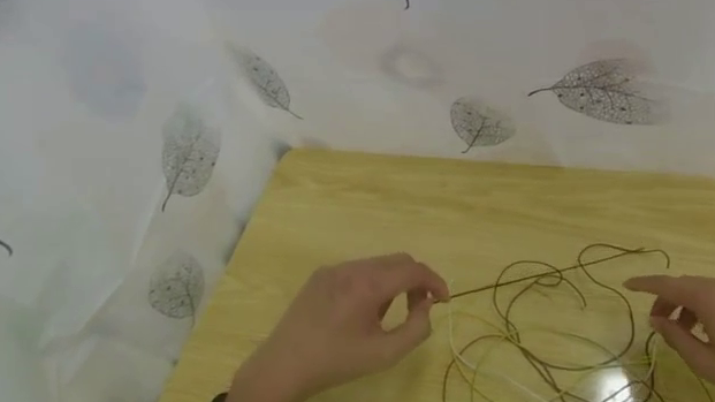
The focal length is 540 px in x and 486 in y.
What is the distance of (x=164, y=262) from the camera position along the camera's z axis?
1.937 ft

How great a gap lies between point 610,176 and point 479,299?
227 mm

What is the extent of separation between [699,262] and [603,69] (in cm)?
24.9

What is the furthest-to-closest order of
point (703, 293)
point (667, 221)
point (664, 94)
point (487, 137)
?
point (487, 137), point (667, 221), point (664, 94), point (703, 293)

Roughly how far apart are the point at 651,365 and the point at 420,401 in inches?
8.90

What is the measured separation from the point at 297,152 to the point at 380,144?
12.9 centimetres

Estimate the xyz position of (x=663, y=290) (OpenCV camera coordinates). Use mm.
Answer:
(233, 77, 393)

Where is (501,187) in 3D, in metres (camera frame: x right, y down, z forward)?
(0.179, -0.019, 0.661)

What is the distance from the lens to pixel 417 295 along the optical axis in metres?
0.45

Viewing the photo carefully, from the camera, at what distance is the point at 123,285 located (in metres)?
0.55

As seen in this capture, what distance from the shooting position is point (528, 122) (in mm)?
592

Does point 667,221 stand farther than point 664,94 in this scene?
Yes

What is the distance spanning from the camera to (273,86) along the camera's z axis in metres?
0.66

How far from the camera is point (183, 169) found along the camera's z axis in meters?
0.63

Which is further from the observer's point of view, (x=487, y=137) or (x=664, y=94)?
(x=487, y=137)

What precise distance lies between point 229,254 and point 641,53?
53.5cm

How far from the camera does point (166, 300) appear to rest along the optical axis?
0.60m

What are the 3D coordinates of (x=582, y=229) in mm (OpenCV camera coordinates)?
(253, 37, 587)

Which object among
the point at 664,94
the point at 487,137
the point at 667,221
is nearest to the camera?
the point at 664,94

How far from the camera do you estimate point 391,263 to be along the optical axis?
411 millimetres

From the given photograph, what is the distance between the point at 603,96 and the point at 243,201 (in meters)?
0.47

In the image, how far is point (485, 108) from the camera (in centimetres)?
59.0
